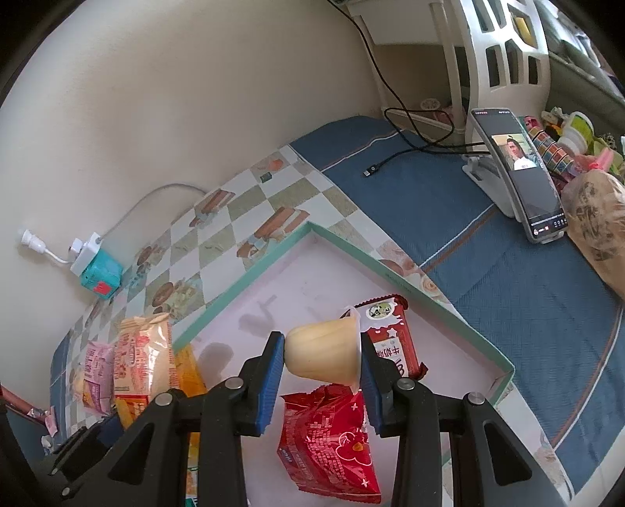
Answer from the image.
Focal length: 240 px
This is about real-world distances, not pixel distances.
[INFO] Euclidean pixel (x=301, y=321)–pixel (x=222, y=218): 25 cm
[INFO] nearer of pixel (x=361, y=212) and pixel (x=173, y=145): pixel (x=361, y=212)
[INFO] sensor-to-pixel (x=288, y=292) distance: 24 cm
